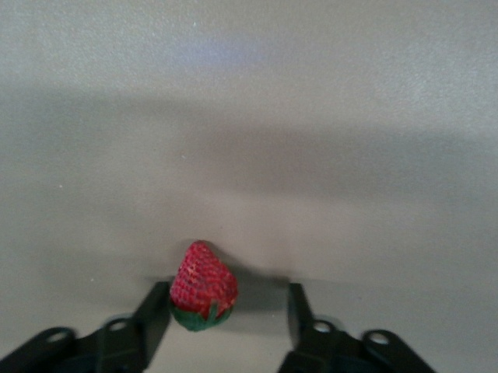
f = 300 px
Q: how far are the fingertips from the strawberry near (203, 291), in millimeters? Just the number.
38
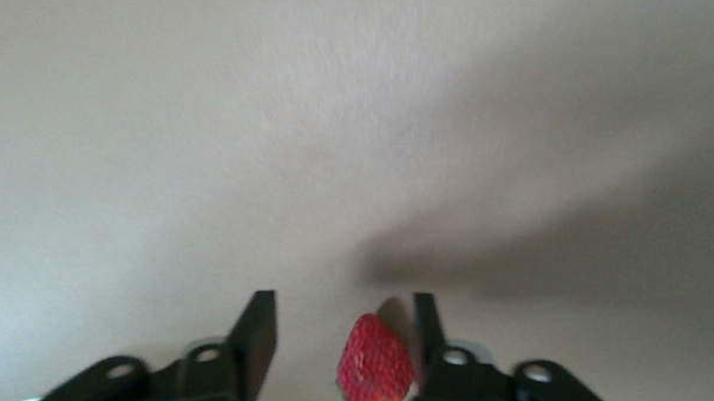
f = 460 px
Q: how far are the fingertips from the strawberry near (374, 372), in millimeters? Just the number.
29
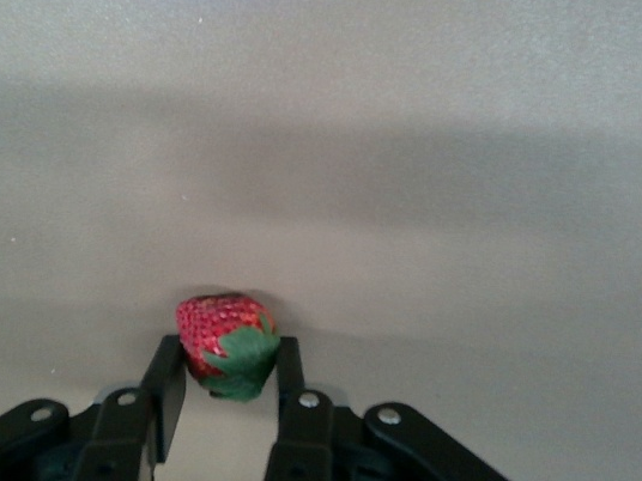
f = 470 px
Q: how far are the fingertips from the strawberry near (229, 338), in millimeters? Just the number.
27
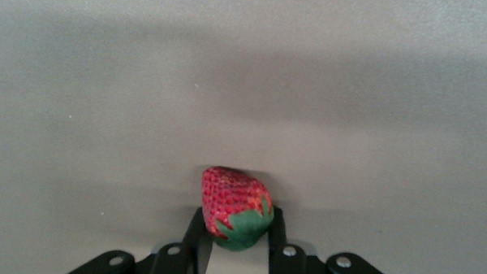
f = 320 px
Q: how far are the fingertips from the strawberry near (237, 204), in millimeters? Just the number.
37
